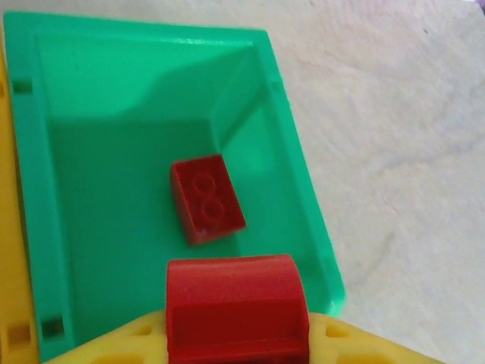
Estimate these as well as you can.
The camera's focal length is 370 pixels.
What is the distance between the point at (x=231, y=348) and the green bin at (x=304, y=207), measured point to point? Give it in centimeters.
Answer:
It comes to 10.0 centimeters.
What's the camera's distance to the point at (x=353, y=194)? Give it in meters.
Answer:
I'd estimate 0.282 meters.
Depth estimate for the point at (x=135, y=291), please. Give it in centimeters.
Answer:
Looks like 19.8 centimeters.
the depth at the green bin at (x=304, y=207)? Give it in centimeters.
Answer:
Approximately 16.8 centimeters.
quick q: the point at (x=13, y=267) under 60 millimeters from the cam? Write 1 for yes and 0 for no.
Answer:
0
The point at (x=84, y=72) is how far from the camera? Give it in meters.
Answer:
The depth is 0.176 meters.
